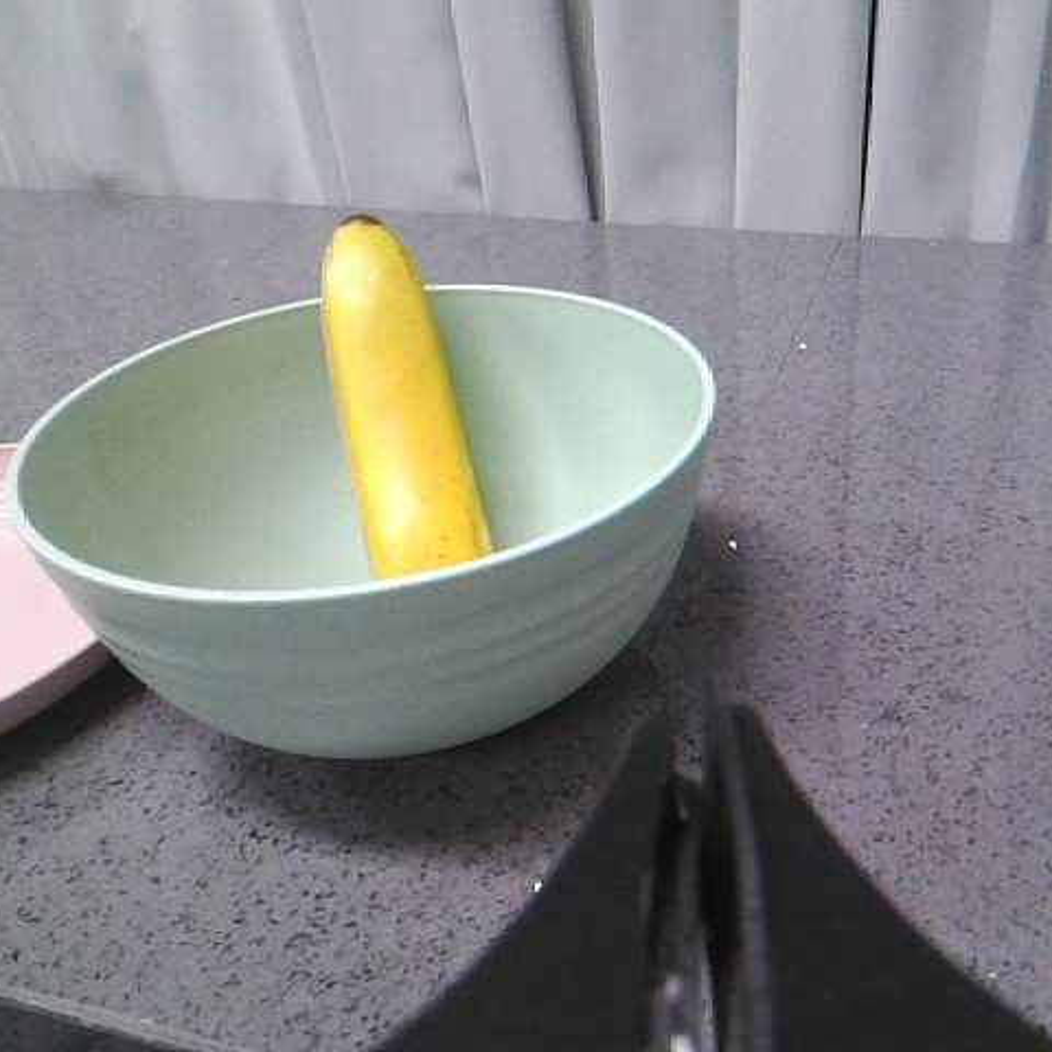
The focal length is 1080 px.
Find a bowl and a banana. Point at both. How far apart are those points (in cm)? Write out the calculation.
Bowl: at (180, 492), depth ≈ 36.3 cm
Banana: at (399, 415), depth ≈ 36.1 cm
Gap across the image ≈ 7.8 cm
Depth gap = 36.3 − 36.1 = 0.2 cm
Distance = √(gap across the image² + depth gap²) = √(7.8² + 0.2²) = 7.8 cm
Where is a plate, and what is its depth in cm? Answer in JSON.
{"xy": [49, 641], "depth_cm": 38.1}
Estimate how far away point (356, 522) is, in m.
0.41
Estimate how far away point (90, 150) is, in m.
0.89
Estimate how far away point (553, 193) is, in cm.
79.7
